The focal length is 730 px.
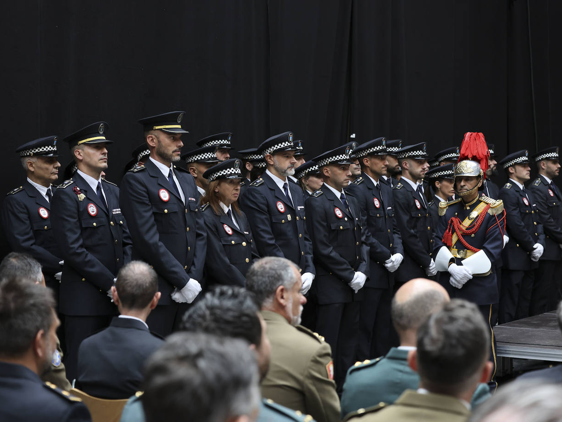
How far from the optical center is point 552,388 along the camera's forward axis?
1.01m

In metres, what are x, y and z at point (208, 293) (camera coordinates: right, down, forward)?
(-0.21, 0.23, 2.07)

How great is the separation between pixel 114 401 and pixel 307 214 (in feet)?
10.6

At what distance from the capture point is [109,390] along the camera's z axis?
256 cm

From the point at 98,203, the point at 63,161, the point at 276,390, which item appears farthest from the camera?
the point at 63,161

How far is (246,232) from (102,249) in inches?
38.1

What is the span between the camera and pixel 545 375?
7.49ft

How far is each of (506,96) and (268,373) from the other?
8982 millimetres

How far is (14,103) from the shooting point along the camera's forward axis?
4781 millimetres

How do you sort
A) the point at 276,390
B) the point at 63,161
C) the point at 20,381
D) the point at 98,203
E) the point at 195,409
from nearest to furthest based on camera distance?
the point at 195,409 < the point at 20,381 < the point at 276,390 < the point at 98,203 < the point at 63,161

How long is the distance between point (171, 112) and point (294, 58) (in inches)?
109

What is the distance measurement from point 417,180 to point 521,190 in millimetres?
1691

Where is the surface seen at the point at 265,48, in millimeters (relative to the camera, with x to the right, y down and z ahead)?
(-148, -1531, 6876)

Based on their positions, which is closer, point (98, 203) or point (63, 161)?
point (98, 203)

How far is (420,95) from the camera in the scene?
9051 mm

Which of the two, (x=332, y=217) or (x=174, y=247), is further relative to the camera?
(x=332, y=217)

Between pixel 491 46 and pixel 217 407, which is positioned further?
pixel 491 46

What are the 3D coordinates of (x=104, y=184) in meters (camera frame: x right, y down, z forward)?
(-1.13, -0.17, 4.66)

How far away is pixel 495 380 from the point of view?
17.6ft

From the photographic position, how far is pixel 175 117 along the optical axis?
4622 mm

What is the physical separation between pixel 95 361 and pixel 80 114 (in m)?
3.13

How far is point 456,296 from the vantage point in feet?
18.5

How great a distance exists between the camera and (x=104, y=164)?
179 inches
